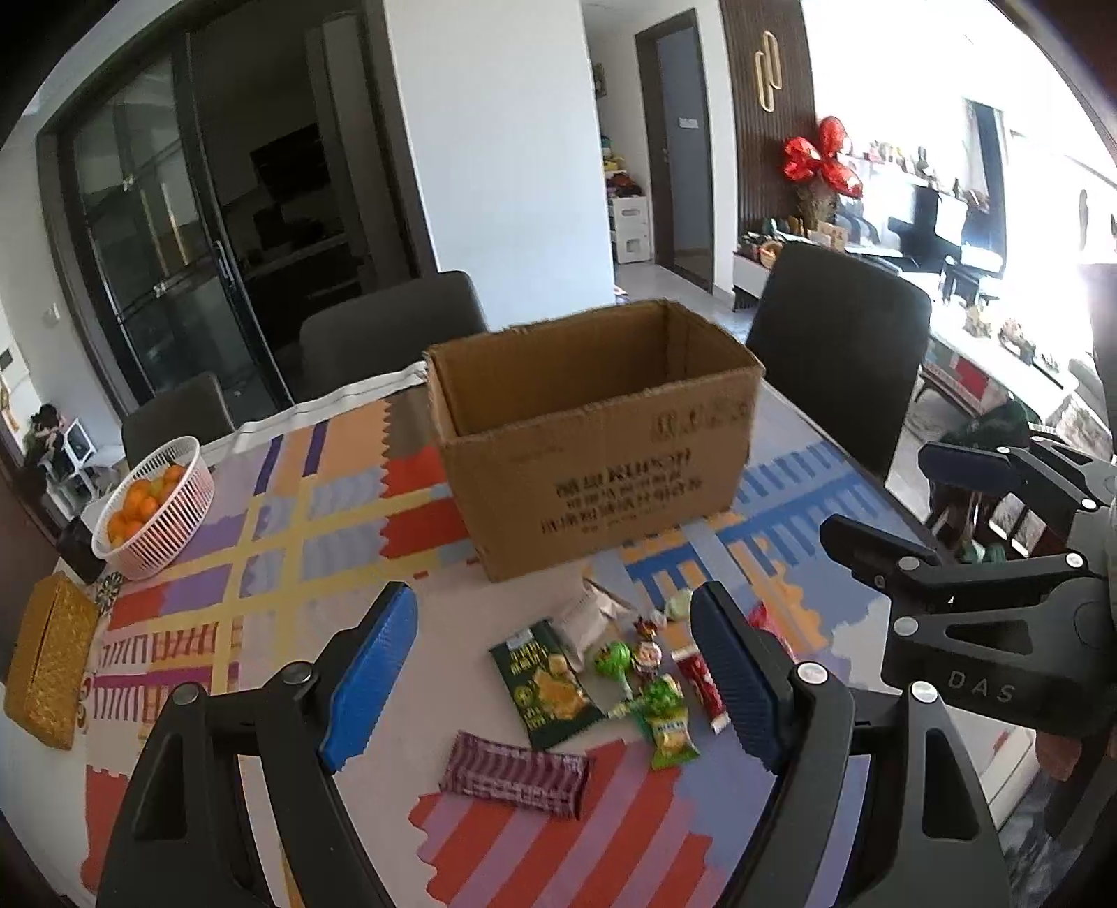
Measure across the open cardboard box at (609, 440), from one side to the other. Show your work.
Real size ≈ 20.8 cm
Edge pixels: (575, 314), (636, 539)
Size in the image = √((636 - 575)² + (539 - 314)²) = 233 px
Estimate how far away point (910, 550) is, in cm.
9.7
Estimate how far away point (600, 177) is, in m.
1.189
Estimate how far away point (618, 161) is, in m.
3.143
